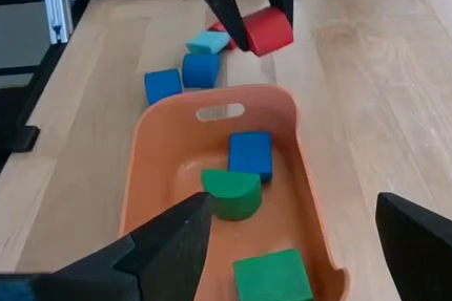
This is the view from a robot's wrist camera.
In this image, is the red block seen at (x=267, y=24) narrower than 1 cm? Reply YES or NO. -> NO.
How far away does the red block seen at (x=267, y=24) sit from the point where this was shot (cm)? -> 23.1 cm.
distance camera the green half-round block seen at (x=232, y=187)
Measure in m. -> 0.218 m.
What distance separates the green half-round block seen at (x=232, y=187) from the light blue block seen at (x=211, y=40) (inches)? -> 7.1 in.
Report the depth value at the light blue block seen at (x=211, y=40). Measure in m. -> 0.338 m.
